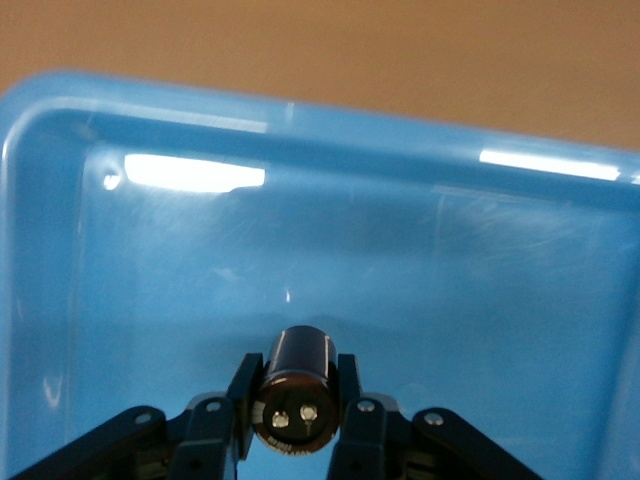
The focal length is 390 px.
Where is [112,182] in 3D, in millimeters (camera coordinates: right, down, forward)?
(-97, -29, 178)

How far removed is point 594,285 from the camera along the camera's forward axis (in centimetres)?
20.1

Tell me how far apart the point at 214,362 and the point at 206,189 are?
0.086 m

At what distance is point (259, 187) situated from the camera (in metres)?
0.183

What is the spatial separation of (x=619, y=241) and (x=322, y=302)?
0.156m

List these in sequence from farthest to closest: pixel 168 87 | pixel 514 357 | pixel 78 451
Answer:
pixel 514 357 → pixel 168 87 → pixel 78 451

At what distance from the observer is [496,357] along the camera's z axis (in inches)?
7.97

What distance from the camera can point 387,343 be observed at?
19.8 cm

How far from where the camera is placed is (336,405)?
126mm

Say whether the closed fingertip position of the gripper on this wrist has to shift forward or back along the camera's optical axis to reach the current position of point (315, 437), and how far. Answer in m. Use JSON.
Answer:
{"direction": "back", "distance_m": 0.039}

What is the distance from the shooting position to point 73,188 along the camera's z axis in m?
0.173

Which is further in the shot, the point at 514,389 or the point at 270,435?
the point at 514,389

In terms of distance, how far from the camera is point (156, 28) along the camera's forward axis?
0.567ft

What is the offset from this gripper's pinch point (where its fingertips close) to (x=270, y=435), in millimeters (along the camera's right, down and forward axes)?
(-7, 0, -39)

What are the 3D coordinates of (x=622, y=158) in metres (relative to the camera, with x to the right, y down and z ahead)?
(0.130, -0.037, 0.166)

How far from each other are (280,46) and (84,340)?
0.168 metres

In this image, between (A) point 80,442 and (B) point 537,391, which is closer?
(A) point 80,442

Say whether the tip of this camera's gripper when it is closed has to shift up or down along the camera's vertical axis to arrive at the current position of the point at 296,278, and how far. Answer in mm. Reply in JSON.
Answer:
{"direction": "up", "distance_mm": 46}

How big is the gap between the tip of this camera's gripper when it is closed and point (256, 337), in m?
0.040

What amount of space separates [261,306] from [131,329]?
6.4cm

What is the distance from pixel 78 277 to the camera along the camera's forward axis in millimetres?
181

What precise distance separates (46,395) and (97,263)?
0.213ft

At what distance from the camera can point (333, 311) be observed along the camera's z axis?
0.193 metres

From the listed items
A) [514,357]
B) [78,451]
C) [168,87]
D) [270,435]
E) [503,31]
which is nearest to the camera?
[78,451]

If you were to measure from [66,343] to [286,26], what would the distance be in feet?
0.593

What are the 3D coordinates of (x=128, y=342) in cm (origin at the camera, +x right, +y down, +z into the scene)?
(-9.5, 4.8, 18.9)

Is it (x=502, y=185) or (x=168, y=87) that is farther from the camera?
(x=502, y=185)
